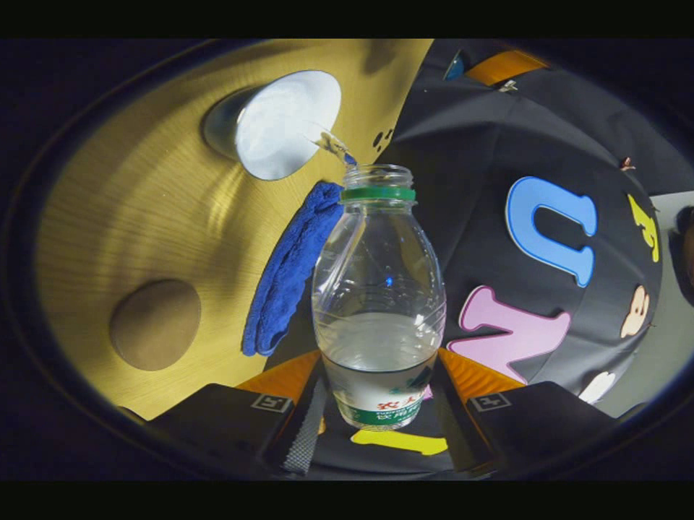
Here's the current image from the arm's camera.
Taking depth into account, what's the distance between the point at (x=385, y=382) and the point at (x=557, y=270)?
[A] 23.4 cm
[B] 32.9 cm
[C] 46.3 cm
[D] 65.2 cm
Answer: C
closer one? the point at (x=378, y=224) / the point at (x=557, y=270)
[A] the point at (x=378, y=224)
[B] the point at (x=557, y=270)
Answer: A
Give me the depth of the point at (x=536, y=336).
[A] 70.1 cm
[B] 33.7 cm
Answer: B
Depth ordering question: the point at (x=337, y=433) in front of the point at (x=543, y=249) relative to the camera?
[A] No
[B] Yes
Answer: A
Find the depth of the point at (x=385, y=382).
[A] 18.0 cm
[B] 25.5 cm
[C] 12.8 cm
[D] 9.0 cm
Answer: D
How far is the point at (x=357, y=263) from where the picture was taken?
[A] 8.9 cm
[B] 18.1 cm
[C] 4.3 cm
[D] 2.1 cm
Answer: A
